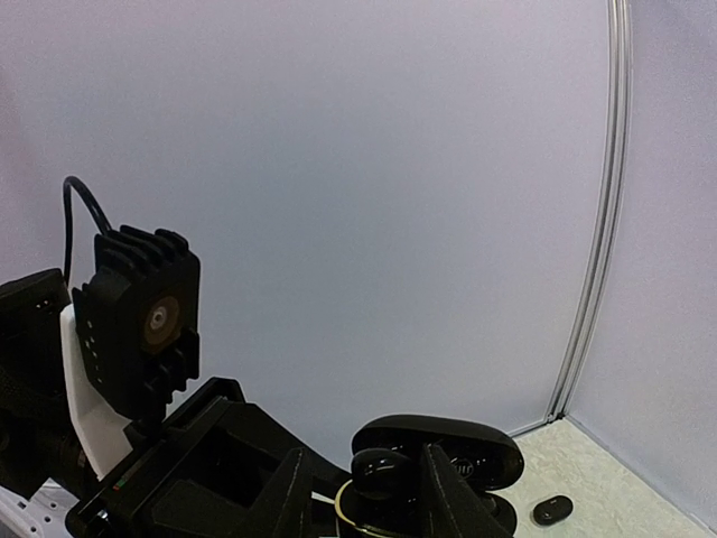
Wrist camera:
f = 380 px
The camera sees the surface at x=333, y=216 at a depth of 17 inches.
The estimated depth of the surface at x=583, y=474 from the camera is 20 inches.
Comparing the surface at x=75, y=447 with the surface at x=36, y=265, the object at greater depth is the surface at x=36, y=265.
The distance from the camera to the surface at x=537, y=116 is 19 inches.
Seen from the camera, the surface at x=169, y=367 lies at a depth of 4 inches.
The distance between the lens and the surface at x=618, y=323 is 23 inches.
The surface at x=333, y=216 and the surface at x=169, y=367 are 14 inches apart.
